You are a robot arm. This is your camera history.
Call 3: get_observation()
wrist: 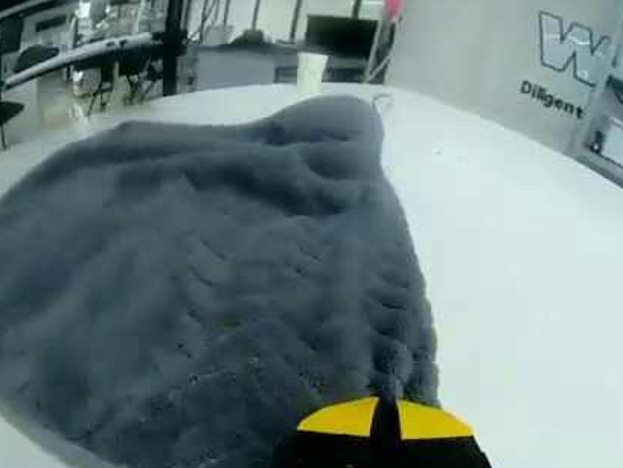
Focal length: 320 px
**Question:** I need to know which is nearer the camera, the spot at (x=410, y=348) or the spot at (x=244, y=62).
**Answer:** The spot at (x=410, y=348)

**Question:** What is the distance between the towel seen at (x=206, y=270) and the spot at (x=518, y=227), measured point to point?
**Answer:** 26.6 cm

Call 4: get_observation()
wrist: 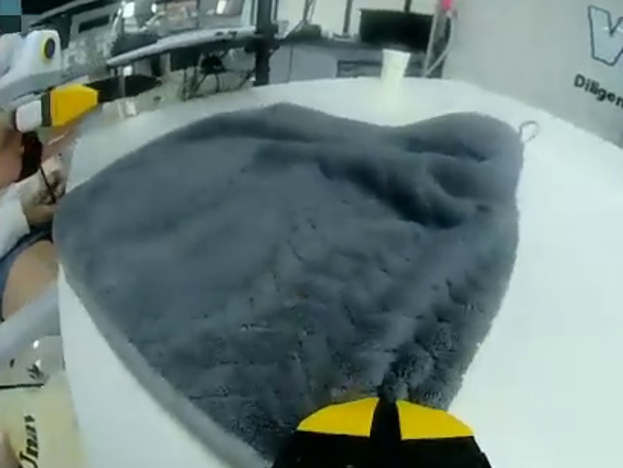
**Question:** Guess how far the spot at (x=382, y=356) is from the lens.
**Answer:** 12.0 cm

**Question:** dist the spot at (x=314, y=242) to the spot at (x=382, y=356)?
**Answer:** 8.0 cm

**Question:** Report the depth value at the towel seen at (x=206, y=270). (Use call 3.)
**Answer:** 15.3 cm

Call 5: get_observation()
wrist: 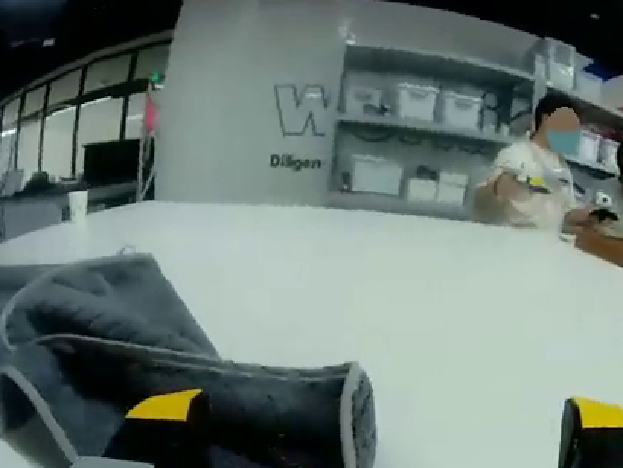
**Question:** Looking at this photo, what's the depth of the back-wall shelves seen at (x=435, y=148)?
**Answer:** 259.8 cm

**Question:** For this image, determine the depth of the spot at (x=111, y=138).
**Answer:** 337.4 cm

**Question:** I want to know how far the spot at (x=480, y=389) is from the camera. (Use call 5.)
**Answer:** 19.4 cm

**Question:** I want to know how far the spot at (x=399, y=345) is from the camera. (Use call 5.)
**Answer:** 26.7 cm

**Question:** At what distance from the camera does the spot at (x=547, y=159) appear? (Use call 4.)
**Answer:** 36.9 cm

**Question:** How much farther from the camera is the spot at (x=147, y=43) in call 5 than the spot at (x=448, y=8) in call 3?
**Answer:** 110.6 cm

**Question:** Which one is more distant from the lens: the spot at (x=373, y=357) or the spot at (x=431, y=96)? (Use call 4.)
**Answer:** The spot at (x=431, y=96)

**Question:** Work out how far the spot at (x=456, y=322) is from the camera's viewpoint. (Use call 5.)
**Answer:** 30.6 cm

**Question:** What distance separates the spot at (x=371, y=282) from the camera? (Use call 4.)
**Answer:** 15.5 cm

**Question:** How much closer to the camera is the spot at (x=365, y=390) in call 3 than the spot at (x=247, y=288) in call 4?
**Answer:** 5.0 cm

